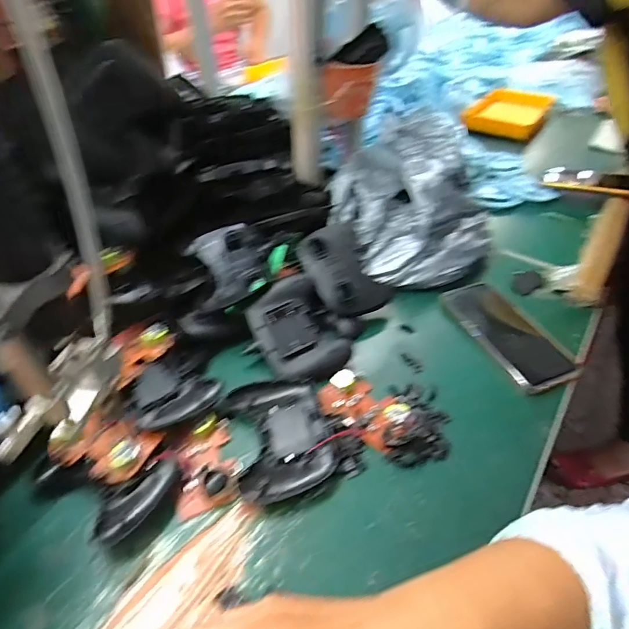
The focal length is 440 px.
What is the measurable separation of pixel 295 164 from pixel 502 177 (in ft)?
1.326

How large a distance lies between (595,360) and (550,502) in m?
0.677

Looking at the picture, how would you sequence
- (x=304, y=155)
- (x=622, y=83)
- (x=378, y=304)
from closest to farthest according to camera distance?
(x=378, y=304)
(x=304, y=155)
(x=622, y=83)

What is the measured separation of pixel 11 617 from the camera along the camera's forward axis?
31.2 cm

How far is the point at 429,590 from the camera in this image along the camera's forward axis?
20.5 centimetres

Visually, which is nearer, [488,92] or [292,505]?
[292,505]

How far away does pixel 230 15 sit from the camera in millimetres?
1238

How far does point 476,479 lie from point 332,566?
149 millimetres

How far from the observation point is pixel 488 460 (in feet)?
1.303

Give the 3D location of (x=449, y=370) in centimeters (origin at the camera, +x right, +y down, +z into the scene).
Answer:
(14.4, 6.0, 46.3)

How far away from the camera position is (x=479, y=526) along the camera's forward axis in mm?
361

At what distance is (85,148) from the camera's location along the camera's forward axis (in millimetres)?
437

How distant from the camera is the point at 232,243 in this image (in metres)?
0.533

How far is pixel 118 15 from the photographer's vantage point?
1.471ft

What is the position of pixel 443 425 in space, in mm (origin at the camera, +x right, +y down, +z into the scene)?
(125, 107, 420)

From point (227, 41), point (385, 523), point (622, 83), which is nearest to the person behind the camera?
point (385, 523)

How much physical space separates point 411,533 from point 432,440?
8.5cm

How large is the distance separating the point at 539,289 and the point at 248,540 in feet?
1.576

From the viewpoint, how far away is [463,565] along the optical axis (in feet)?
0.733

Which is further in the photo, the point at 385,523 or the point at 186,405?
the point at 186,405

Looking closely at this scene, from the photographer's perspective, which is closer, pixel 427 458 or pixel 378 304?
pixel 427 458

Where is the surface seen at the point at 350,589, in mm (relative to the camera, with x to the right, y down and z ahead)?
(26, 199, 316)

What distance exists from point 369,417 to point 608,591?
22.9cm
